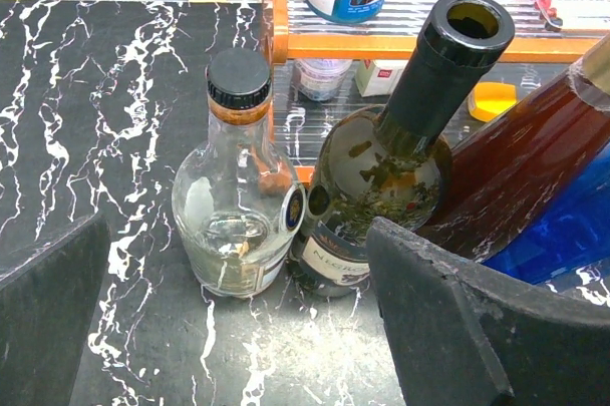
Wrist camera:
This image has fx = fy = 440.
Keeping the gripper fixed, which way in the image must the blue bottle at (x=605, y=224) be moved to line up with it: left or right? Left
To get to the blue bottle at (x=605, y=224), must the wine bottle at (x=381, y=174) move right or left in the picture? Right
